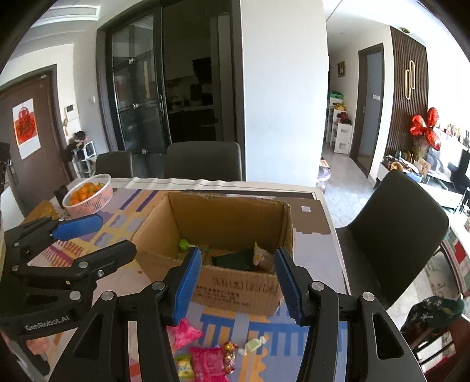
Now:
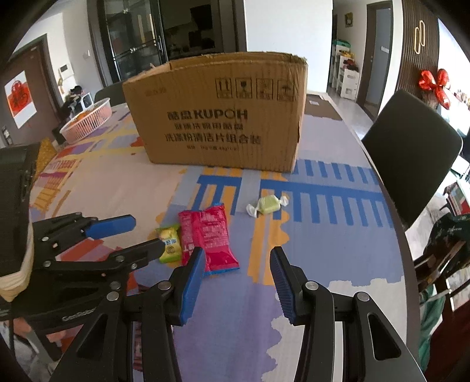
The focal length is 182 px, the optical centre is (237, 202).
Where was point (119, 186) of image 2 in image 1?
hidden
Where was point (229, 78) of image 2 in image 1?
[224, 278]
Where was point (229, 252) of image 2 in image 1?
[225, 378]
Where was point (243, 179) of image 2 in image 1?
[236, 320]
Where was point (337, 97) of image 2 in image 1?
[331, 153]
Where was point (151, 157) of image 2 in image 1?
hidden
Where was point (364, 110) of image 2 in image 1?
[357, 164]
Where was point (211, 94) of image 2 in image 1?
[210, 282]
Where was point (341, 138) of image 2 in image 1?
[325, 263]
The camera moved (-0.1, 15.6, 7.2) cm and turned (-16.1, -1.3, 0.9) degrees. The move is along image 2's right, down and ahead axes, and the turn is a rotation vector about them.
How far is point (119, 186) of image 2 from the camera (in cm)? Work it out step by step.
Match in image 1: hidden, so can't triangulate
Depth ≈ 25.8 cm
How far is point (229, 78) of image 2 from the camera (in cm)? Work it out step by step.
Match in image 1: (224, 278)
Lens distortion: too large to triangulate
Depth ≈ 15.1 cm
